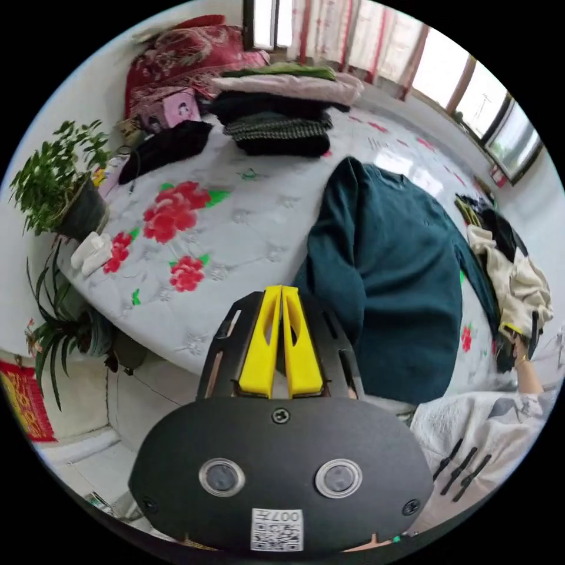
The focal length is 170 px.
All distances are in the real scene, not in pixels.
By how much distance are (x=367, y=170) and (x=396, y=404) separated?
30.34 inches

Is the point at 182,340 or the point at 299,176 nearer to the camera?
the point at 182,340

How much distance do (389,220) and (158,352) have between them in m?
0.743

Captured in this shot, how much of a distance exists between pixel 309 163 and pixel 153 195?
57.2 cm

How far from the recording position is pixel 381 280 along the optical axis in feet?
1.204

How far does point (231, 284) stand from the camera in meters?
0.360

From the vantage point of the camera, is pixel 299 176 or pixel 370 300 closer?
pixel 370 300

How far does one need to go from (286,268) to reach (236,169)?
0.401 metres

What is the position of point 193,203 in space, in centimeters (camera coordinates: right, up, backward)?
(-27.2, 25.0, -41.7)

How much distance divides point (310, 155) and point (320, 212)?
29.2 centimetres

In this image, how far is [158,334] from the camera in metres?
0.311

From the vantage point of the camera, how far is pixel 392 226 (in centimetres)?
43.0

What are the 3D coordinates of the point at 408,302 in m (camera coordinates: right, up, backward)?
(0.323, -0.040, -0.357)

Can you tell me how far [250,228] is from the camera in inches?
15.86

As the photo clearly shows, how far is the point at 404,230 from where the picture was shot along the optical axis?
16.93 inches

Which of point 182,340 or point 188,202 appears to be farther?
point 188,202

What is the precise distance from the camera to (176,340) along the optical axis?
0.312 m

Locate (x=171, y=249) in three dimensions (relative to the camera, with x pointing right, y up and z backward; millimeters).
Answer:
(-297, 98, -374)

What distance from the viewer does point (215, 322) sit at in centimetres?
33.1

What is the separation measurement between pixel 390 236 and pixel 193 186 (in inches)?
25.06

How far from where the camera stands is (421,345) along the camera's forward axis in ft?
1.090
